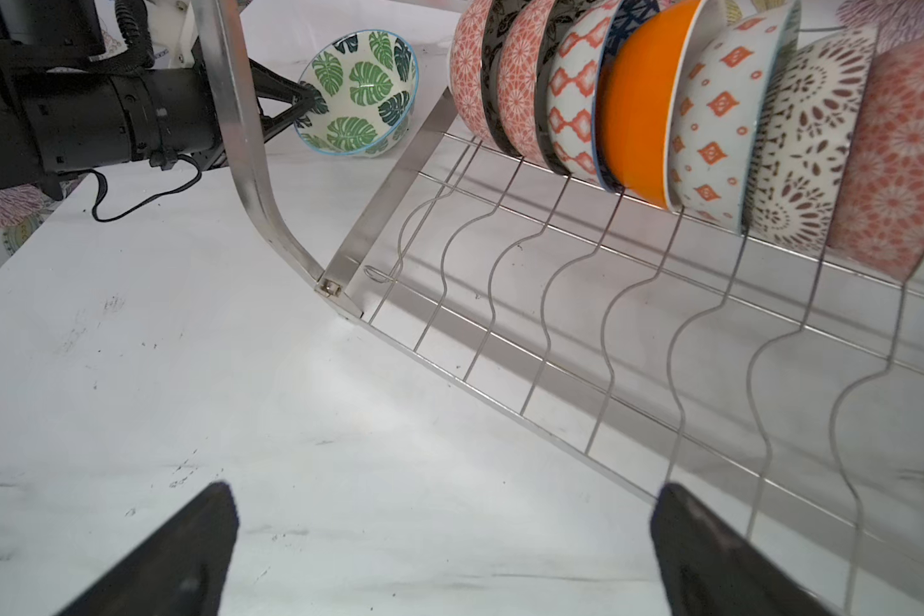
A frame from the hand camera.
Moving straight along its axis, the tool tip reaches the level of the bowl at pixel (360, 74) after 0.39 metres.
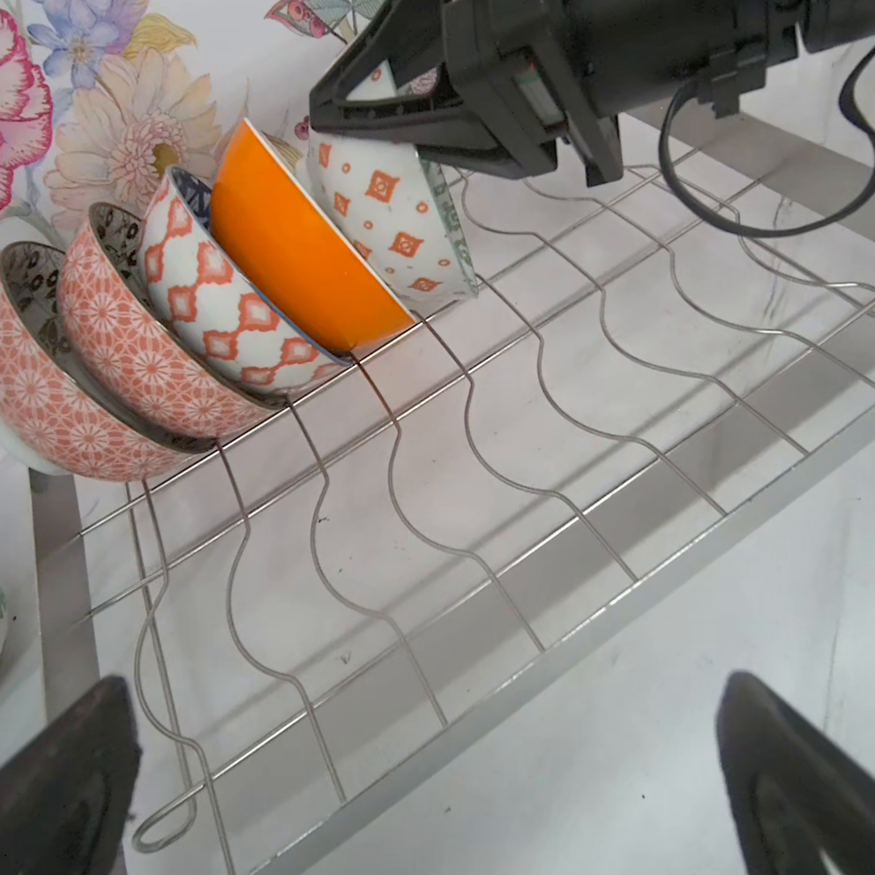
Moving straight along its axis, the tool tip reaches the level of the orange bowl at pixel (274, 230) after 0.17 metres.
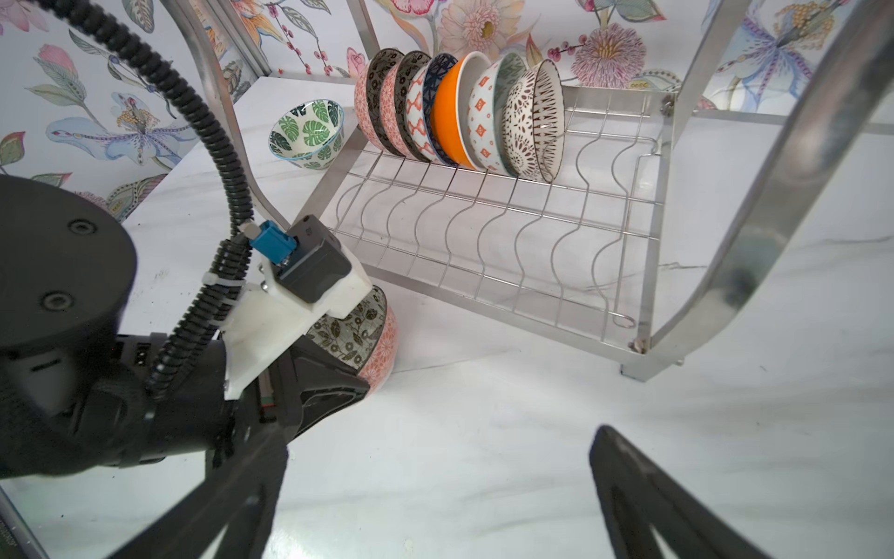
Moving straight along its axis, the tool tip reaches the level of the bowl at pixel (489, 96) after 0.27 metres.
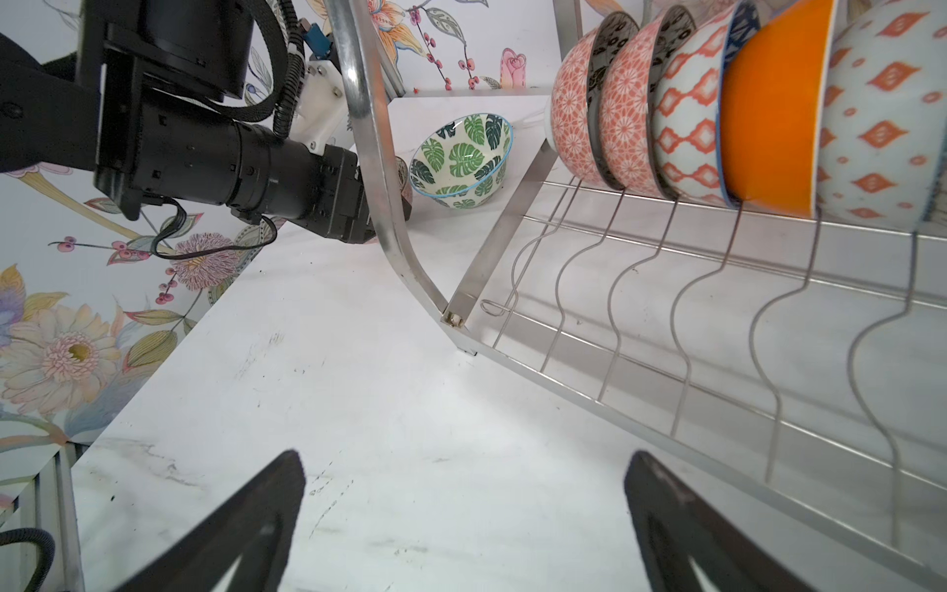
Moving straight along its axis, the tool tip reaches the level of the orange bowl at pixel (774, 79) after 0.13 metres.
